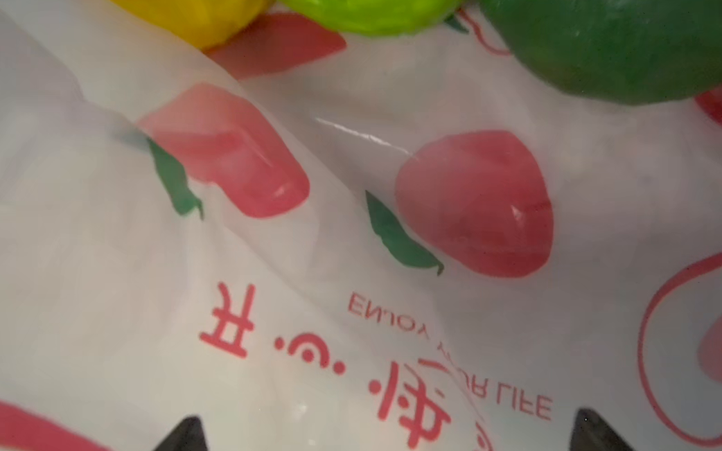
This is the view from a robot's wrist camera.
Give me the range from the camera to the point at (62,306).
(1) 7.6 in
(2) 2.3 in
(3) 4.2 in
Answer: 1
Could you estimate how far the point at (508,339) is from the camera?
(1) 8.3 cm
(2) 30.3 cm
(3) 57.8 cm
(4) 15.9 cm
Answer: 4
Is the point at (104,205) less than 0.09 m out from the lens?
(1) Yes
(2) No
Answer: 2
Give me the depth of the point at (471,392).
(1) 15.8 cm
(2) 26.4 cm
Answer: 1
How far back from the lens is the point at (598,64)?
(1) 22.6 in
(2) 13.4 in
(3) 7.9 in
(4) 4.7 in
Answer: 4
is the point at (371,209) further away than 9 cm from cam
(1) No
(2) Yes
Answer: 2
